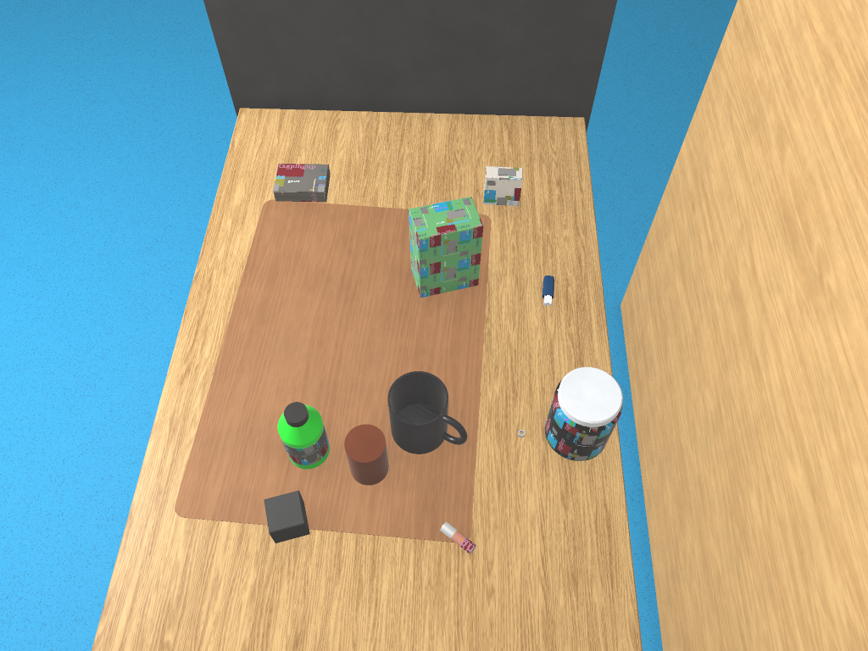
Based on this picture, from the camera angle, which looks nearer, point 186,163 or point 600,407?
point 600,407

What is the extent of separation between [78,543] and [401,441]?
101.7 centimetres

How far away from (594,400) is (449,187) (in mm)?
537

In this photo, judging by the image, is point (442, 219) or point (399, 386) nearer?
point (399, 386)

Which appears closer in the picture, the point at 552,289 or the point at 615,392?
the point at 615,392

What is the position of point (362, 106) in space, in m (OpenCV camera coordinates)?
(-0.139, -0.425, 1.402)

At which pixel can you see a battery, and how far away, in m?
[458,537], 0.944 m

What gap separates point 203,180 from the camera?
221.4 cm

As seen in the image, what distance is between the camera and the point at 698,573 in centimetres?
130.5

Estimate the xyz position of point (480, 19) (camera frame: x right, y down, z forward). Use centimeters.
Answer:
(7.9, -52.3, 123.6)

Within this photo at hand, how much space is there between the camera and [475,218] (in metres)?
1.067

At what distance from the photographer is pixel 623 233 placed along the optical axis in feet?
6.896

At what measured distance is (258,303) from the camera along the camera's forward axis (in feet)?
3.818

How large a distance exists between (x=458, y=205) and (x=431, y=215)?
45mm

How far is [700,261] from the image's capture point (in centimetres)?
134.7

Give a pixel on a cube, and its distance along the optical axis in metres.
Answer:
(286,516), 0.927 metres

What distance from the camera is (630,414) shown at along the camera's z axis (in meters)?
1.785

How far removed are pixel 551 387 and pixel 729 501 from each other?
0.371m

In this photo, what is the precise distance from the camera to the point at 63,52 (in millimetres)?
2548
